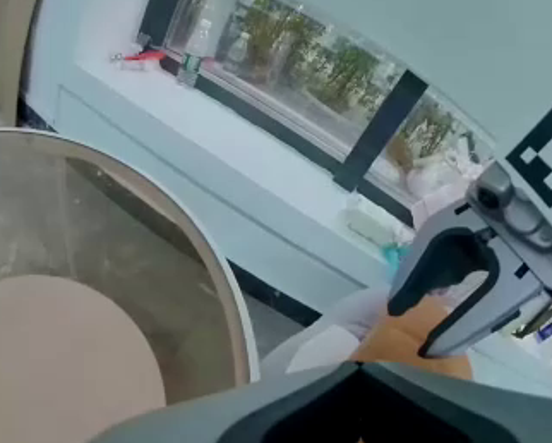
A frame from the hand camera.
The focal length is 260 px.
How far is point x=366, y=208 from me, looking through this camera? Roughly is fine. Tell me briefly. The depth is 0.62 m.
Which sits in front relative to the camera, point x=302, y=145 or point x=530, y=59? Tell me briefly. Closer: point x=530, y=59
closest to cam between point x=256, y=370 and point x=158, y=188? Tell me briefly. Closer: point x=256, y=370
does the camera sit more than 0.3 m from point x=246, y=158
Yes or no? yes
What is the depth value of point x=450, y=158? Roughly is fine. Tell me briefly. Somewhere near 0.83 m.
